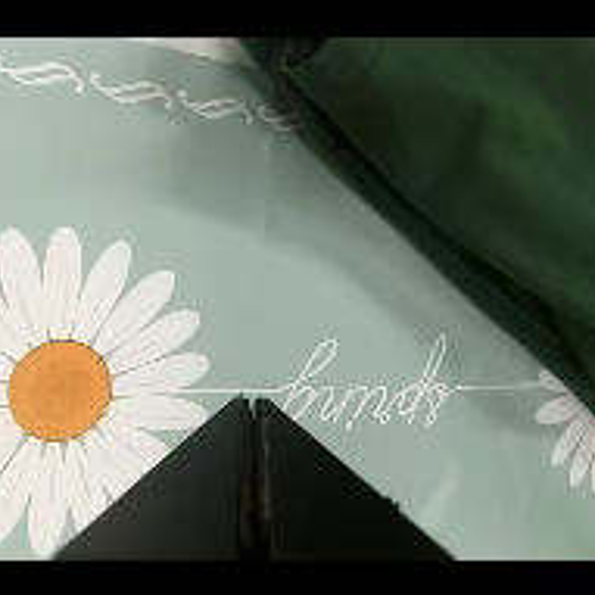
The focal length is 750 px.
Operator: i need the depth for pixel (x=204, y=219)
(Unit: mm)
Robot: 300 millimeters
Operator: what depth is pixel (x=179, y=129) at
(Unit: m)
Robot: 0.293 meters
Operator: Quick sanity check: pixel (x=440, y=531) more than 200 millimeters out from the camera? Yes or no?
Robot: Yes
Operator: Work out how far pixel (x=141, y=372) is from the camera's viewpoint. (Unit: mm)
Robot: 288 millimeters
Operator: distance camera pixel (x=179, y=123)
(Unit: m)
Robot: 0.293 meters
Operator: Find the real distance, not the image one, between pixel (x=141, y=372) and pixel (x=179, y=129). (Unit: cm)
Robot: 9.6 centimeters
